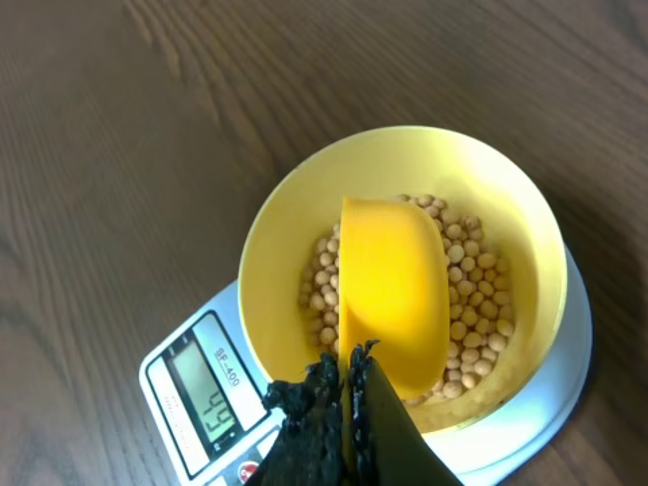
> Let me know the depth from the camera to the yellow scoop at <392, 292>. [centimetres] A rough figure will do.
About 12 cm
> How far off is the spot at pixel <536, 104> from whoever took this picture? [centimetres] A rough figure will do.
About 26 cm
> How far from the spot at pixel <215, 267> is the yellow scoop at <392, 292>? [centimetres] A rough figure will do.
About 19 cm
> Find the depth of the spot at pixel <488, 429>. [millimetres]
About 171 mm
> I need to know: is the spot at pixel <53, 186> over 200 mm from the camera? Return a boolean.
True
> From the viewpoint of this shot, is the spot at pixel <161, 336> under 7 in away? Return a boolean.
False
